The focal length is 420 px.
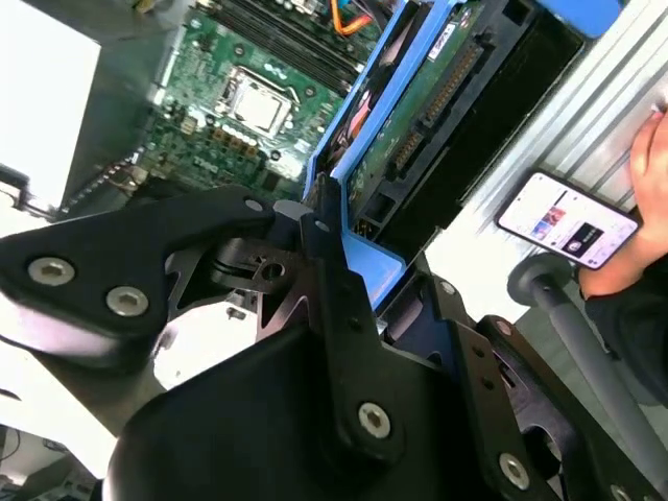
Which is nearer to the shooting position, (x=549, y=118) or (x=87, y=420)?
(x=87, y=420)

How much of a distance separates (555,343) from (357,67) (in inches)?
68.64

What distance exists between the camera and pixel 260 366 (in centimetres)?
7.3

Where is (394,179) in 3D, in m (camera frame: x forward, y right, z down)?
(0.135, 0.020, -0.022)

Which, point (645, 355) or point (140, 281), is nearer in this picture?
point (140, 281)

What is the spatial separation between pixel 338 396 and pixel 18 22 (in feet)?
1.01

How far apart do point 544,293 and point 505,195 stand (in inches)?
5.24

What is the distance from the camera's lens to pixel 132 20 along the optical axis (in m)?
0.33

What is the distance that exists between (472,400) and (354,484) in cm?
3.2

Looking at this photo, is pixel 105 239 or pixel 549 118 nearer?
pixel 105 239

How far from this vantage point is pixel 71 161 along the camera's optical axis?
0.29 meters

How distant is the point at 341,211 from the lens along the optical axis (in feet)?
0.48

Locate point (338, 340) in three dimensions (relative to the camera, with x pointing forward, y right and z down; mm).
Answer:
(78, 1, 18)

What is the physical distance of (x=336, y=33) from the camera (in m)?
0.36

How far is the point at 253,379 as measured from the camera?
71 millimetres

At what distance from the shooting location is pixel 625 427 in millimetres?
418

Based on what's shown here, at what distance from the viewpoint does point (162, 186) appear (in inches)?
15.26

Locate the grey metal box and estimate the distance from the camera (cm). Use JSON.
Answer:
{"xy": [42, 116], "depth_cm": 27.7}
